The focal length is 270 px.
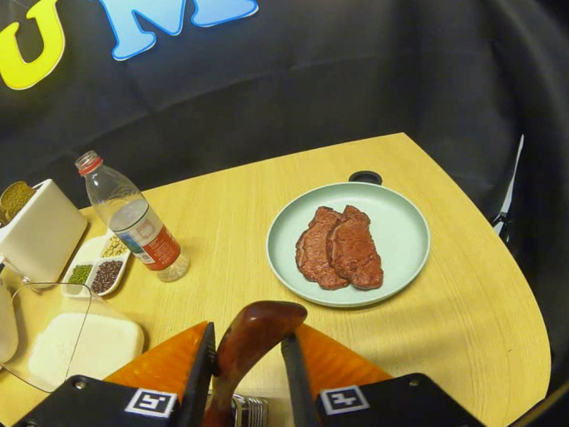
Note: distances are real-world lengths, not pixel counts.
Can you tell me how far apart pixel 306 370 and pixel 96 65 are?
0.74 meters

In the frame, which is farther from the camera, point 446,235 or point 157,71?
point 157,71

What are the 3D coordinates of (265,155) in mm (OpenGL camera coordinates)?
(-43, 159, -632)

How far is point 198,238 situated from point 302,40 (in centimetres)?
49.6

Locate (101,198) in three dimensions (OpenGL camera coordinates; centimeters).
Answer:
(-20.5, 1.9, -25.2)

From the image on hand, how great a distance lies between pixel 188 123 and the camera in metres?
0.56

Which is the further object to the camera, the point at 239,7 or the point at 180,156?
the point at 180,156

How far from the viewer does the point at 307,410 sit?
0.218ft

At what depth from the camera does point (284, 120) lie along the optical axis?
0.57 meters

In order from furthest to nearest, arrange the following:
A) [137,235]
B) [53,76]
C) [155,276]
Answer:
[53,76], [155,276], [137,235]

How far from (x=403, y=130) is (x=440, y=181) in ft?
0.94

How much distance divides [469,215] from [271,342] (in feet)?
1.13

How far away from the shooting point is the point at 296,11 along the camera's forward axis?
16.07 inches

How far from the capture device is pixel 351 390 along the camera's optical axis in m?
0.07

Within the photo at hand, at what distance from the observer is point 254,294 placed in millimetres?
307

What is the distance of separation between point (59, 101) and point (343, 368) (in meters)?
0.82

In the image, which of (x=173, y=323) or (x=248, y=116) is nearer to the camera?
(x=173, y=323)

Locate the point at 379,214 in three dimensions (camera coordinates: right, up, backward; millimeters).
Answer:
(129, -2, -345)

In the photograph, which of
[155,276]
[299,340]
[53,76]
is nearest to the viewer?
[299,340]

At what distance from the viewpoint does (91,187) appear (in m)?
0.24

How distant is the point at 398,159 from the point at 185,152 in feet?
1.59

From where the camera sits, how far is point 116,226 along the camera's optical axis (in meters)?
0.27

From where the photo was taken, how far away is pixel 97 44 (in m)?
0.39
